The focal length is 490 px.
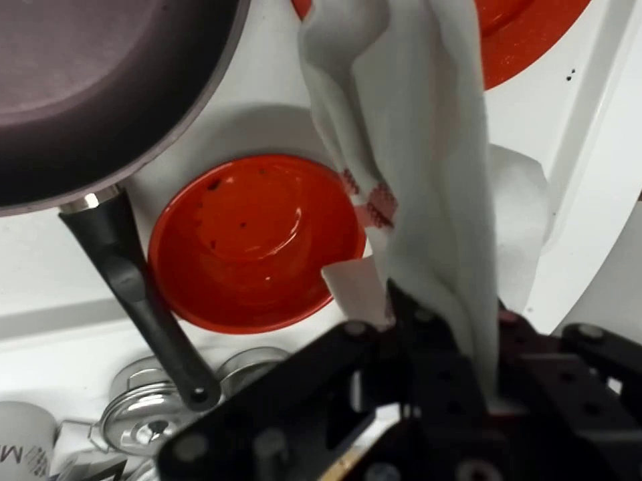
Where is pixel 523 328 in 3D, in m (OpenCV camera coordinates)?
(0.052, 0.023, 0.124)

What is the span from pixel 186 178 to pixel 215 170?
7.0 centimetres

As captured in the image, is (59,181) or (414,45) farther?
(59,181)

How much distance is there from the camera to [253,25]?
0.33 meters

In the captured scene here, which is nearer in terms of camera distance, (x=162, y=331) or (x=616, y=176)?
(x=162, y=331)

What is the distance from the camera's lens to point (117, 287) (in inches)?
12.87

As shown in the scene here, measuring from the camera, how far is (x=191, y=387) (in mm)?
380

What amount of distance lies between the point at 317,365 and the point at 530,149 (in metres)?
0.43

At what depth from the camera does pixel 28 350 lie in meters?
0.43

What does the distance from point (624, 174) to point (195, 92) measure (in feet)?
1.58

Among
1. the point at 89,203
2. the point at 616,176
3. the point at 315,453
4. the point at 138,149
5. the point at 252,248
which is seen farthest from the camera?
the point at 616,176

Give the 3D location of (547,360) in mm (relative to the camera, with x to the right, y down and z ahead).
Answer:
(48, 26, 103)

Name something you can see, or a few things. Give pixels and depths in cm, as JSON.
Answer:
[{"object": "towel", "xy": [430, 133], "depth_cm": 13.7}, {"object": "red bowl", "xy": [257, 248], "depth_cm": 43.3}, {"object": "pan", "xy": [35, 87], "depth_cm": 30.5}]

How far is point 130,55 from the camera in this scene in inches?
12.24

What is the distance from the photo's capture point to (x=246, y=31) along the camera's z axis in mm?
334

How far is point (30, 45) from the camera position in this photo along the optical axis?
0.961ft

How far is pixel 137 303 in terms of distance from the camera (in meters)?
0.34

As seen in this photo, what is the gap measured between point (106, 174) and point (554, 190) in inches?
16.60
